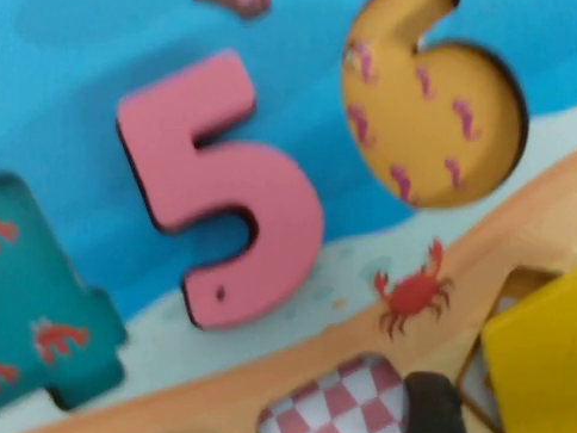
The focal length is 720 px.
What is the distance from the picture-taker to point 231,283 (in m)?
0.12

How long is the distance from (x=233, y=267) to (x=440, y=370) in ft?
0.13

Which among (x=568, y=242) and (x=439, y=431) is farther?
(x=568, y=242)

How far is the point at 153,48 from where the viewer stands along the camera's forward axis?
121mm

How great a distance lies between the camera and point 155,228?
0.12 metres

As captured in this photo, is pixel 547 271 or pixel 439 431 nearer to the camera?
pixel 439 431

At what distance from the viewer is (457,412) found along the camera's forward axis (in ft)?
0.32

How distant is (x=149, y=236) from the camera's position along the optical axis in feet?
0.39

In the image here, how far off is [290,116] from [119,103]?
0.091ft

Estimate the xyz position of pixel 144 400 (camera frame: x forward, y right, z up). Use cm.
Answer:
(12.1, -2.4, -3.0)

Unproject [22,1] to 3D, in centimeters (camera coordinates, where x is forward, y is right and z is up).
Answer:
(12.0, -4.2, 3.4)

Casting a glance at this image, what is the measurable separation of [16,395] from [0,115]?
4.6 cm

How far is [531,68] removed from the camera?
4.99 inches

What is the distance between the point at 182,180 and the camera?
11.4 centimetres

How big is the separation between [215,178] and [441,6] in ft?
0.16

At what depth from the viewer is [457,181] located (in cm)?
12.7

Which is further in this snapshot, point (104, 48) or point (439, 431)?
point (104, 48)

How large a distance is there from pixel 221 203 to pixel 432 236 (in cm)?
3.7

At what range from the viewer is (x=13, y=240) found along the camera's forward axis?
122 mm

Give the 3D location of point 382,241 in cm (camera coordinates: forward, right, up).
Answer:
(12.3, 1.6, -0.4)
